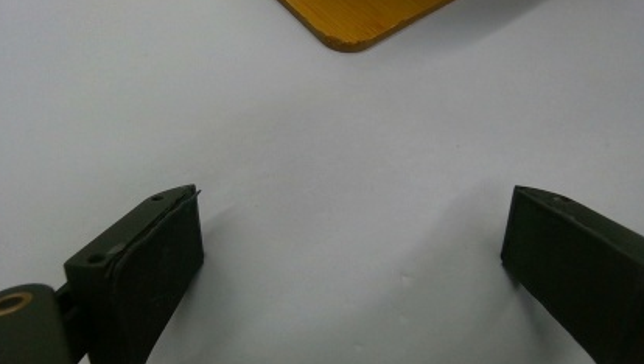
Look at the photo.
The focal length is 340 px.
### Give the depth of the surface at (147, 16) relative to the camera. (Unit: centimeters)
I'd say 14.3 cm.

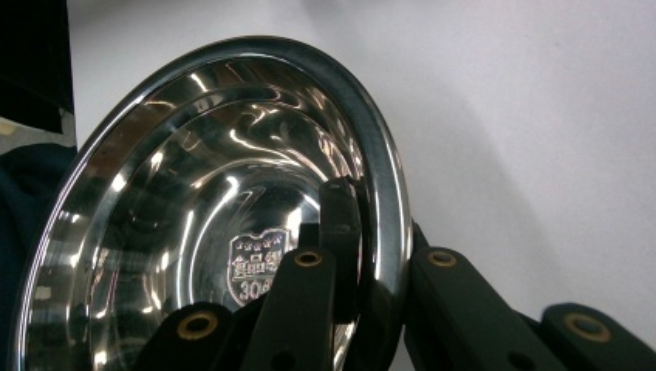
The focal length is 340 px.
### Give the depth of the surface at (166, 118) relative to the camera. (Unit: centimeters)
I'd say 14.5 cm.

